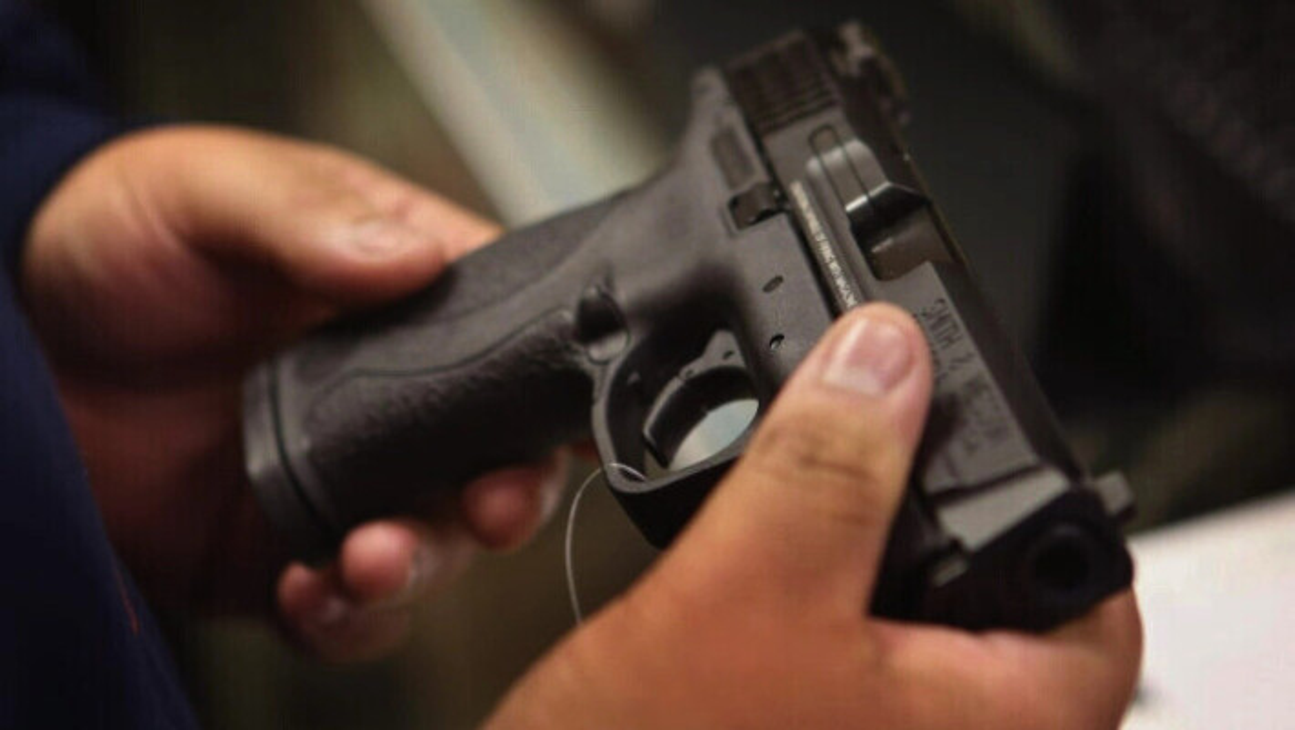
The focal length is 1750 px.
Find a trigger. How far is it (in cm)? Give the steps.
Pixel: (695, 396)
Opposite edges: (648, 449), (737, 347)
Apparent size = √((737 - 648)² + (449 - 347)²) = 135 px
Real size ≈ 2.6 cm
Distance from the camera = focal length × real size / apparent size = 1750 × 2.6 / 135 = 33.7 cm
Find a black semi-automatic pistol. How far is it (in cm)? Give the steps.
Pixel: (704, 345)
Opposite edges: (259, 367), (1025, 367)
Apparent size = 1025 - 259 = 766 px
Real size ≈ 14.8 cm
Distance from the camera = focal length × real size / apparent size = 1750 × 14.8 / 766 = 33.8 cm
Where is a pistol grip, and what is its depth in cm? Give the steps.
Pixel: (424, 387)
Opposite edges: (259, 497), (613, 201)
Apparent size = √((613 - 259)² + (497 - 201)²) = 461 px
Real size ≈ 9.5 cm
Distance from the camera = focal length × real size / apparent size = 1750 × 9.5 / 461 = 36.1 cm
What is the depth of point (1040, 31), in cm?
48.3
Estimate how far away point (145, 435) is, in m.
0.433
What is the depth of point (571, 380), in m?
0.348
